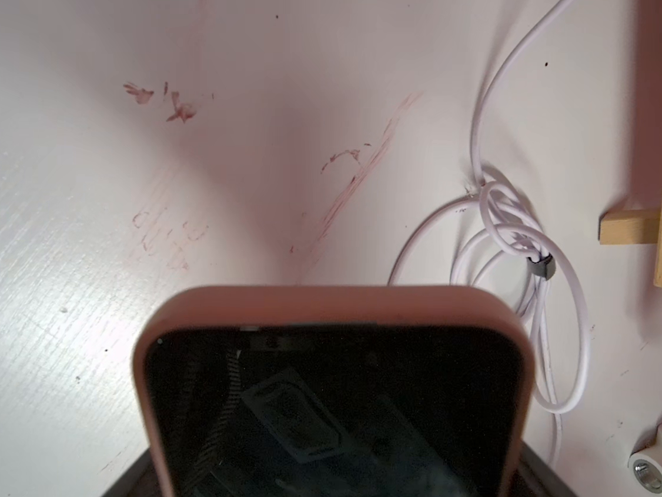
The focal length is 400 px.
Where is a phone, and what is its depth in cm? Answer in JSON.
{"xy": [294, 472], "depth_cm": 8.9}
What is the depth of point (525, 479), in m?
0.078
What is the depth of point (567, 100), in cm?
23.5
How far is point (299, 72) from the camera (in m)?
0.170
